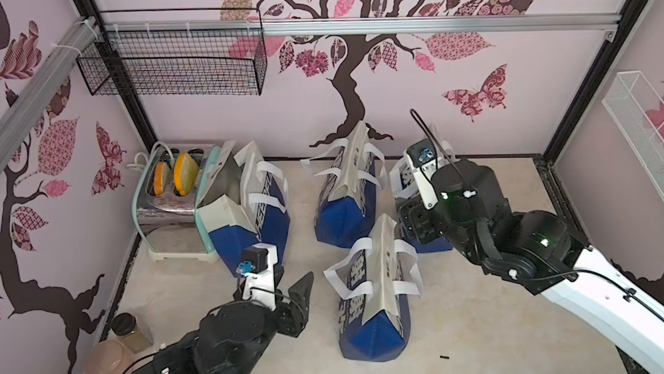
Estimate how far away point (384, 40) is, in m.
0.998
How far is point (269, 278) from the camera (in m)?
0.577
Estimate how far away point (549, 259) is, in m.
0.427
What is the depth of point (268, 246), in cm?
58.8
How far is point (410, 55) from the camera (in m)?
1.030
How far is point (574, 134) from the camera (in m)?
1.169
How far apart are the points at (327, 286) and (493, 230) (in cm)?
40.7
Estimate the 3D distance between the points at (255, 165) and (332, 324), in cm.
38.3
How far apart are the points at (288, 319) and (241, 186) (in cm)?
32.9
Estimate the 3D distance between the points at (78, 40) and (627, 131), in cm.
117.6
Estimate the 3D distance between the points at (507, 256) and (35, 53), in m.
0.878
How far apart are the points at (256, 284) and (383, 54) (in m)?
0.707
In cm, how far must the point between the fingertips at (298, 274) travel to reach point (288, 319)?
10.7
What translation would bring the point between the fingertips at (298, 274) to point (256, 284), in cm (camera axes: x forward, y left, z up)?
-11.5, 4.8, 0.9
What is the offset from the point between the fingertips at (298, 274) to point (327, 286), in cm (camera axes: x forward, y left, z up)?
11.2, -4.6, -4.4
